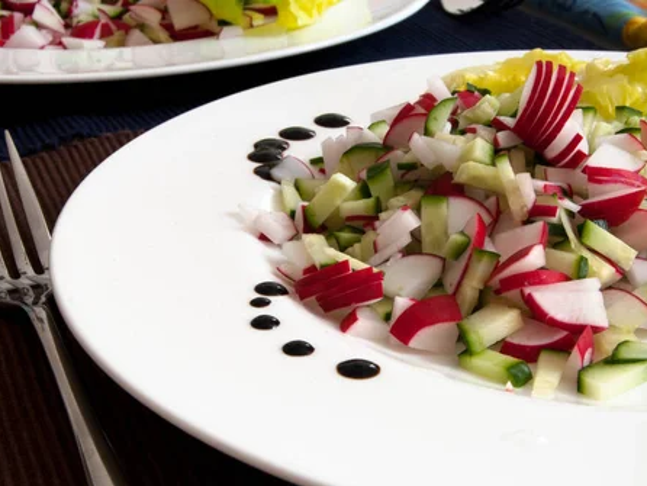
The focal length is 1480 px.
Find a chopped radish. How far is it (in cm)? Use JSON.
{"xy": [430, 324], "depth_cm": 37.6}
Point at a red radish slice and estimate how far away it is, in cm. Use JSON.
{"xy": [567, 308], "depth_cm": 37.7}
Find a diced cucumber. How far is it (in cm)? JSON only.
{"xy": [615, 377], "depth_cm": 36.1}
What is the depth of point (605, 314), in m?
0.381
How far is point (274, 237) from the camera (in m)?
0.420
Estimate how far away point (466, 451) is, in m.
0.327
